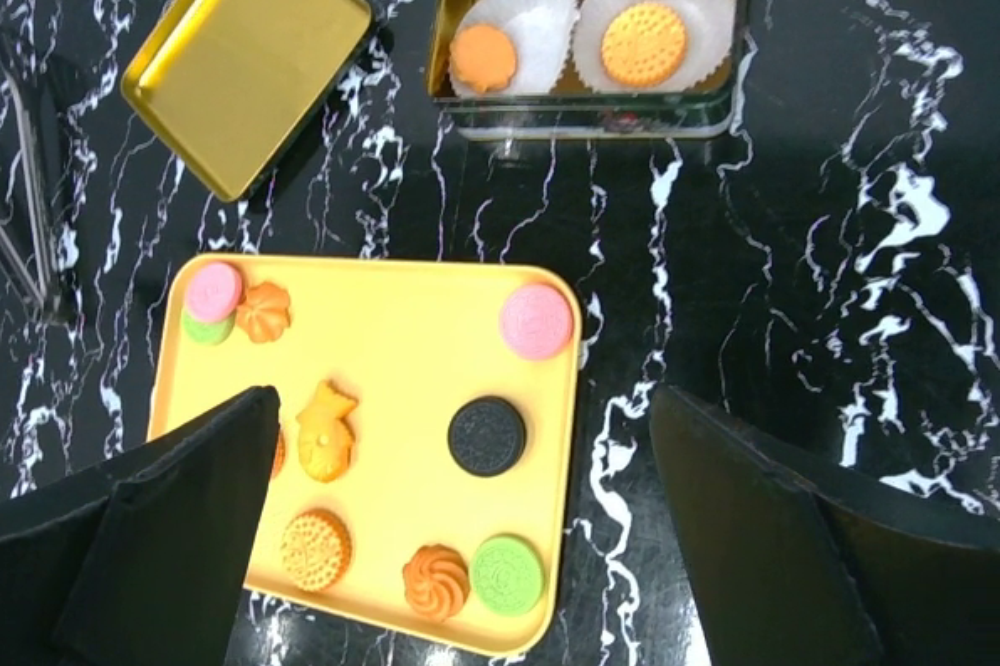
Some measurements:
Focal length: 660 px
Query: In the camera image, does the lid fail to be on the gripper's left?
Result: No
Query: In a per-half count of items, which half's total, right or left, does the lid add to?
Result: Left
